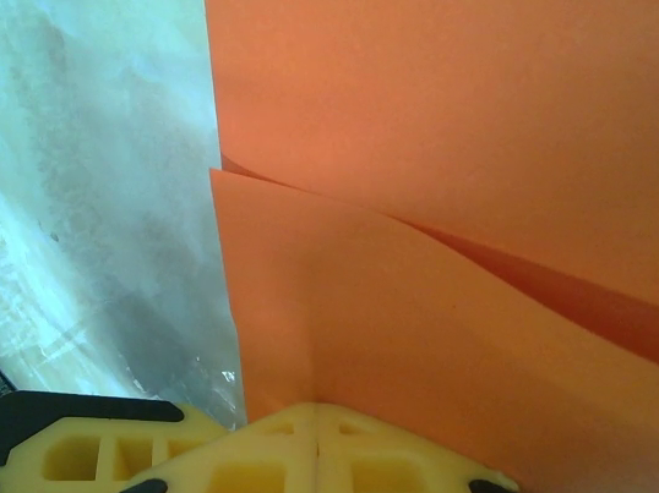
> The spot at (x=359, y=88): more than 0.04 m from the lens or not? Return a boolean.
True
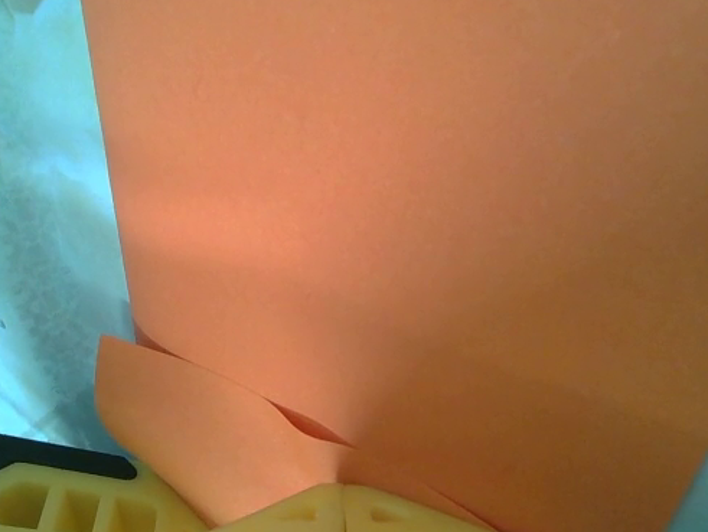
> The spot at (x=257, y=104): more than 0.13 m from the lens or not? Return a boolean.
False
